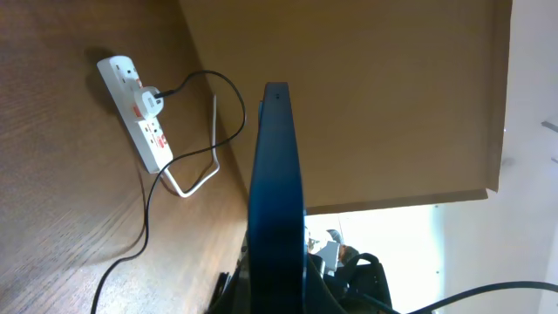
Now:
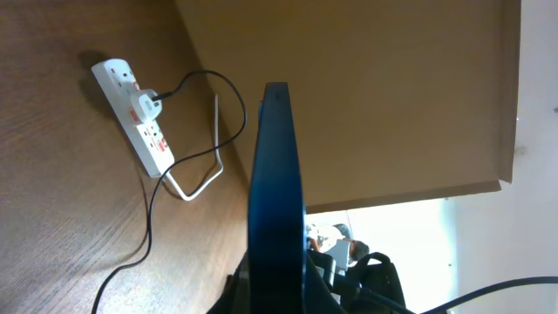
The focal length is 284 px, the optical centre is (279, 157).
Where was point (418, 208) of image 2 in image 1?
[409, 214]
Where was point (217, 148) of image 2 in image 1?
[214, 147]
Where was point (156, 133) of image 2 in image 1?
[156, 130]
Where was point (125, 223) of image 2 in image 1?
[123, 216]
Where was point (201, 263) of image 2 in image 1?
[195, 260]
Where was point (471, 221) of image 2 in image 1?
[459, 230]
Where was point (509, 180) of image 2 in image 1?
[495, 189]
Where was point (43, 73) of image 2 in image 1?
[51, 67]
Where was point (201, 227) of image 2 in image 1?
[196, 224]
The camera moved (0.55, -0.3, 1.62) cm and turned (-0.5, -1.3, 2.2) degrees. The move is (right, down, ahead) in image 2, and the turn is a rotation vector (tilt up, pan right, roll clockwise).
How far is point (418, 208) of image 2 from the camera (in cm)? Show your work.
In image 1: (409, 214)
Lens distortion: small
Corrected for the turn = (409, 214) rotated by (0.5, 1.3, -2.2) degrees = (419, 207)
Disparity in x = 419 - 418 = 1 px, too small to triangulate
Depth ≈ 285.9 cm
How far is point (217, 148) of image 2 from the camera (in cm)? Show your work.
In image 1: (214, 147)
Lens distortion: small
Corrected for the turn = (214, 147) rotated by (0.5, 1.3, -2.2) degrees = (220, 147)
Disparity in x = 220 - 217 = 3 px, too small to triangulate
Depth ≈ 78.8 cm
